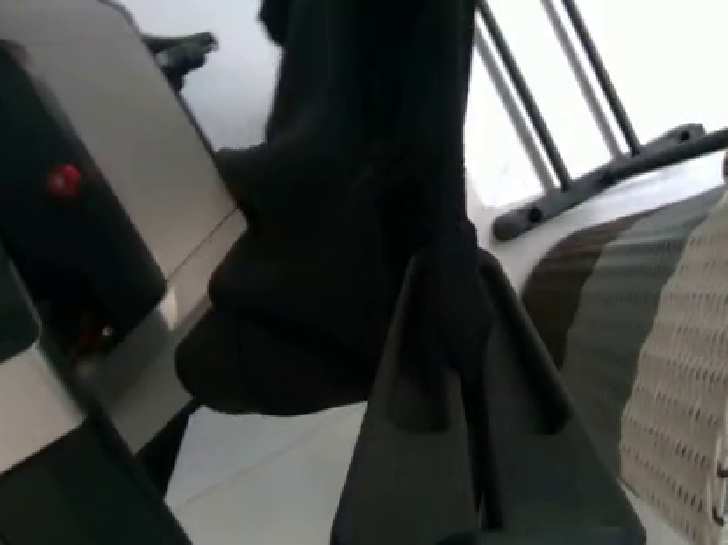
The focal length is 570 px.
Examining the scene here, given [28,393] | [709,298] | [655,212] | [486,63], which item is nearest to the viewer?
[28,393]

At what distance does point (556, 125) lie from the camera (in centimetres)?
89.5

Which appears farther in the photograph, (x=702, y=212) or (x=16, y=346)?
(x=702, y=212)

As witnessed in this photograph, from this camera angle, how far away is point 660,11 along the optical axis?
0.945m

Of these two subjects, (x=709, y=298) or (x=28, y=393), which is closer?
(x=28, y=393)

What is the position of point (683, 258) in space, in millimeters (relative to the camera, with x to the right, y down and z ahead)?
(323, -14, 551)

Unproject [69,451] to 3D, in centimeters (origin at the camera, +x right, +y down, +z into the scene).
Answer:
(-15.3, 9.3, 30.4)

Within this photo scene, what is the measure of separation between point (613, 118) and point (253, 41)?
0.580 metres

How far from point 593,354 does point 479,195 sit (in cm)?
32.4

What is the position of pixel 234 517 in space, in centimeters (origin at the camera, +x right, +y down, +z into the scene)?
(-17.3, 33.1, 77.4)

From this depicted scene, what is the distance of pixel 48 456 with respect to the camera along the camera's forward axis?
0.300 metres

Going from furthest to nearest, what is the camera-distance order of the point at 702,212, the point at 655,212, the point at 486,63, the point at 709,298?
the point at 486,63
the point at 655,212
the point at 702,212
the point at 709,298

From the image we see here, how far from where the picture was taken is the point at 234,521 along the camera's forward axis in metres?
0.774

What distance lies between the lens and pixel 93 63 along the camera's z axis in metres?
0.524

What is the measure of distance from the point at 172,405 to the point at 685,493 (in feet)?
1.510

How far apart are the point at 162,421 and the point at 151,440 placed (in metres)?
0.021

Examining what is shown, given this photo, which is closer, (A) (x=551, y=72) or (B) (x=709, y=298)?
(B) (x=709, y=298)

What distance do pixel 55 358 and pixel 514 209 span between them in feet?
2.298

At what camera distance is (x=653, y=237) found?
2.059 ft

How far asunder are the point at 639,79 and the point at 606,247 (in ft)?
1.335

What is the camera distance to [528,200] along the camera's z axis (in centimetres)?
88.2

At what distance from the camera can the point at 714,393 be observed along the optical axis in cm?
43.8

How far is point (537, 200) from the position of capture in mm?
860
